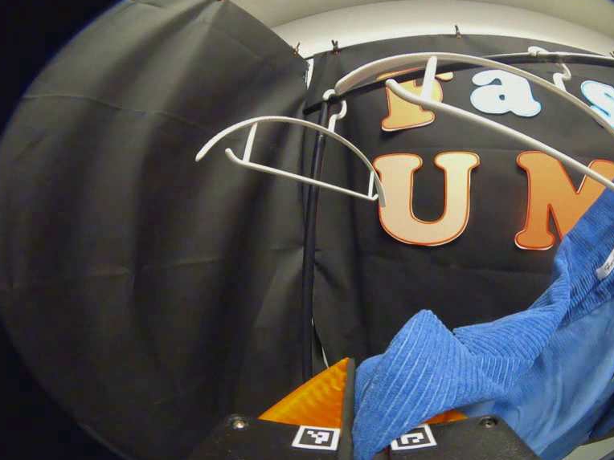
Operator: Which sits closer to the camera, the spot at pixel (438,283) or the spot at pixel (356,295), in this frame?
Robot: spot at pixel (438,283)
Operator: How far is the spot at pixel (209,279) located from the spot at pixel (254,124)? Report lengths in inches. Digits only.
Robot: 19.3
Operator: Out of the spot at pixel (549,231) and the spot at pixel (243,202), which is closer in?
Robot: spot at pixel (549,231)
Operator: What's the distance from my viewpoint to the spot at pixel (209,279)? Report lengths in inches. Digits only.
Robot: 24.9
